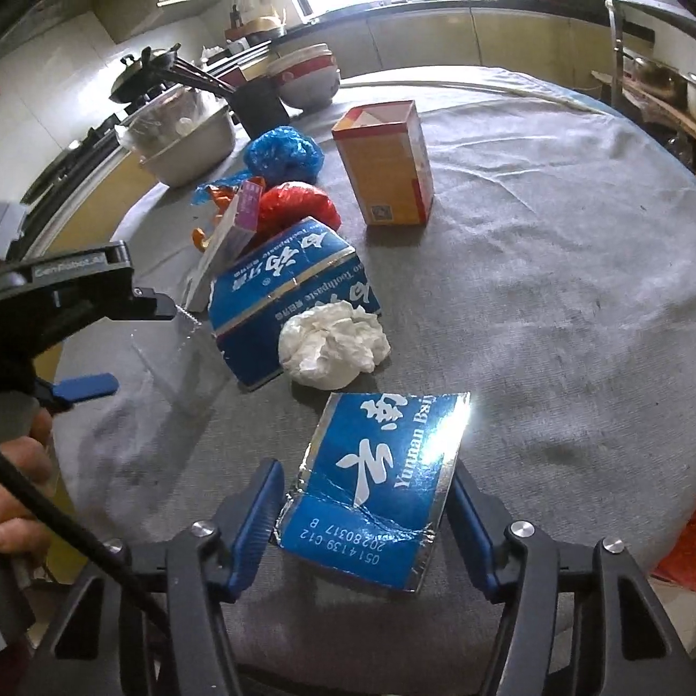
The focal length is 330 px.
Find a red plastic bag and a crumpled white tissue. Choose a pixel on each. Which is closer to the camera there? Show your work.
Red plastic bag: pixel (300, 206), depth ≈ 19.2 cm
Crumpled white tissue: pixel (334, 351), depth ≈ 14.5 cm
Comparison: 14.5 < 19.2
Answer: crumpled white tissue
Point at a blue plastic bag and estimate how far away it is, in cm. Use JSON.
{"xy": [284, 150], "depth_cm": 23.7}
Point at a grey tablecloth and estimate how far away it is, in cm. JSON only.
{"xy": [567, 322], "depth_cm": 14.9}
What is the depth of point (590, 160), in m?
0.197
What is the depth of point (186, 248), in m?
0.299
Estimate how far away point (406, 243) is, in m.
0.205
